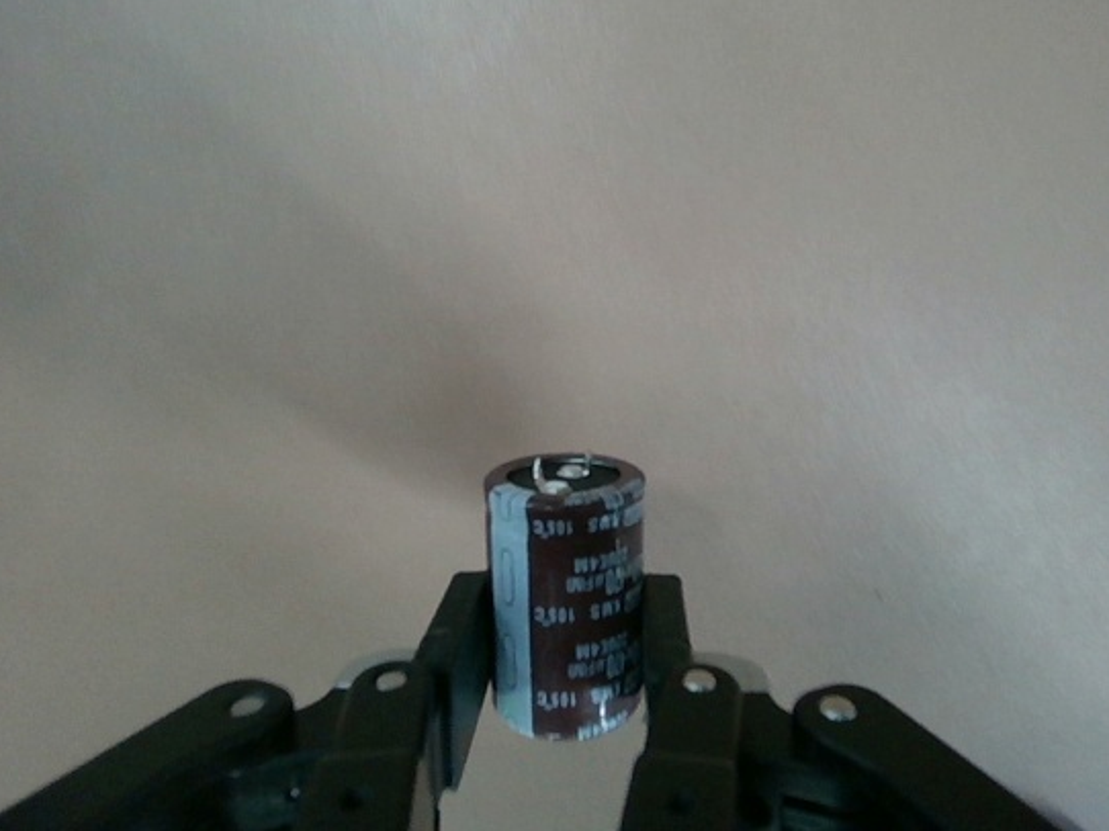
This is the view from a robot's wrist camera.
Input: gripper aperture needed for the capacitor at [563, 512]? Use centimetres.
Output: 2.7 cm
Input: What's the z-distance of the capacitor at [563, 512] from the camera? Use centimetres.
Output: 13.4 cm
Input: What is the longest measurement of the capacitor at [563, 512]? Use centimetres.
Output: 5.1 cm
